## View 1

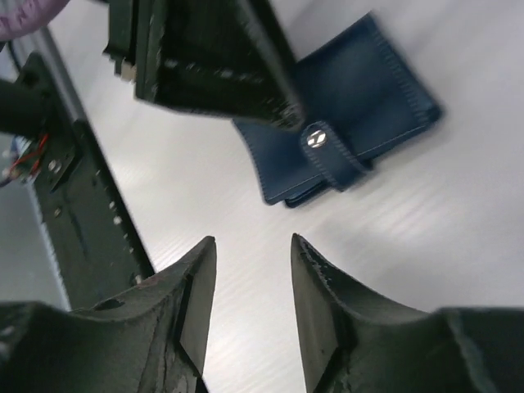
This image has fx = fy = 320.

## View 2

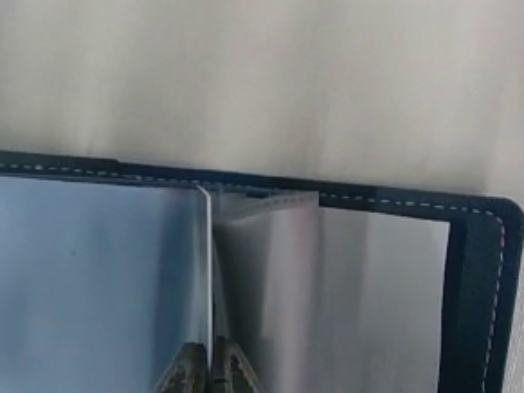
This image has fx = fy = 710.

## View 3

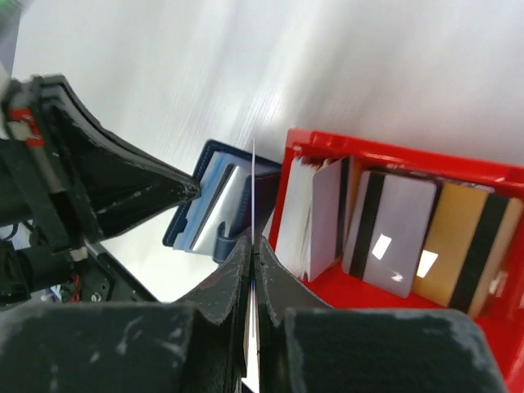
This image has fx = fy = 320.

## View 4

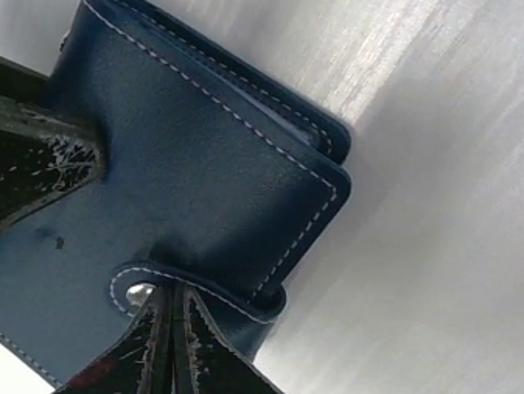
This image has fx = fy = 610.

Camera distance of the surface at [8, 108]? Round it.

Looks like 0.12 m.

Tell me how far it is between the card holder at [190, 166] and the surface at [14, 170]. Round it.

About 0.04 m apart.

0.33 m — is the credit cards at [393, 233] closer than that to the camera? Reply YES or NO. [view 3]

YES

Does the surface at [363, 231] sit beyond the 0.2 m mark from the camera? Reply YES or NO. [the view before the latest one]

YES

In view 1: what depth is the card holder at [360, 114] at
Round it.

It's roughly 0.18 m from the lens.

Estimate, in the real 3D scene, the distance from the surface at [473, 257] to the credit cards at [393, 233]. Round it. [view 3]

That's roughly 0.05 m.

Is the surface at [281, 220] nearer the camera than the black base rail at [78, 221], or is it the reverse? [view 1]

The surface at [281, 220], it seems.

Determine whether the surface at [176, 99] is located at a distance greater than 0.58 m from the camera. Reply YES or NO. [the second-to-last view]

NO

